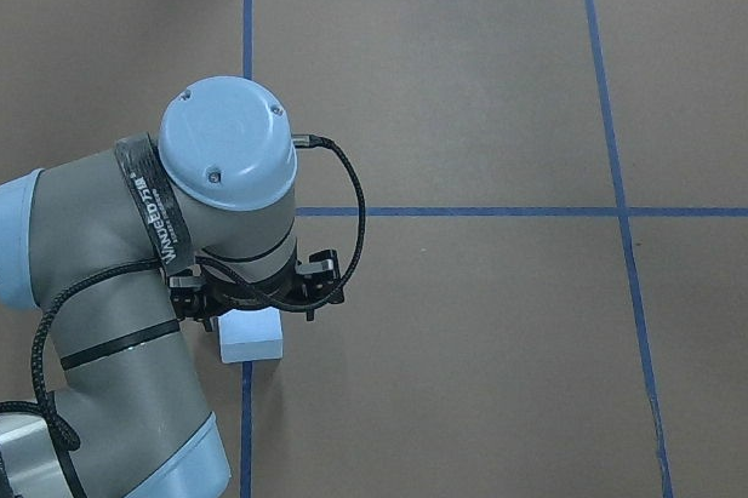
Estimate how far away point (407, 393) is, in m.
0.828
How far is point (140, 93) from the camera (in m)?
0.948
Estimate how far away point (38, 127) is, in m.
0.935
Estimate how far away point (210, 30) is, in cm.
98.1
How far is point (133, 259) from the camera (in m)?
0.493
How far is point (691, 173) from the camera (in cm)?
92.4
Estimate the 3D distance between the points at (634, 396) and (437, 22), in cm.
47.9
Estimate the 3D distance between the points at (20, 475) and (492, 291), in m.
0.550
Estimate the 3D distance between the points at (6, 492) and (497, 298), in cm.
55.9
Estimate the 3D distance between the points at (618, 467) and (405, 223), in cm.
31.9
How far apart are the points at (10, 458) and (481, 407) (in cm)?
49.9
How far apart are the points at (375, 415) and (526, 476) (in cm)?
15.3
